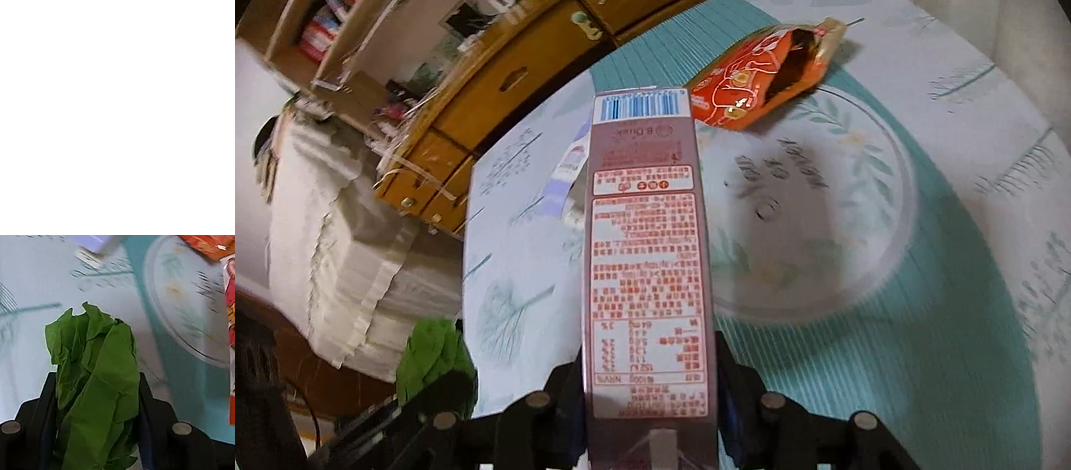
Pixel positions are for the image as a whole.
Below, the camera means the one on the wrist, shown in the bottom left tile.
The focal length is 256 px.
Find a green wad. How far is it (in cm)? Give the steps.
Location: (95, 388)
Endpoints: (57, 407), (139, 408)
Span in the image = sqrt((139 - 57)**2 + (408 - 407)**2) = 82 px
True span ~ 3.1 cm
Distance = focal length * true span / span in the image = 256 * 3.1 / 82 = 9.7 cm
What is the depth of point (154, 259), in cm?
29.9
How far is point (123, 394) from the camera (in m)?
0.09
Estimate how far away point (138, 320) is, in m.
0.26
